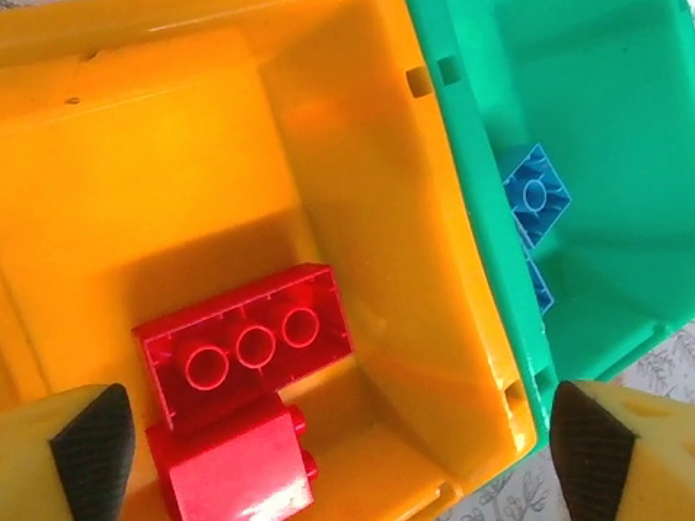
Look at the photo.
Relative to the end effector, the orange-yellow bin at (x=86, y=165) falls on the left.
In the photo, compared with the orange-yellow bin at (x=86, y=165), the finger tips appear lower.
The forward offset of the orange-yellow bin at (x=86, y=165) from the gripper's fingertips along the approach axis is 93 mm.
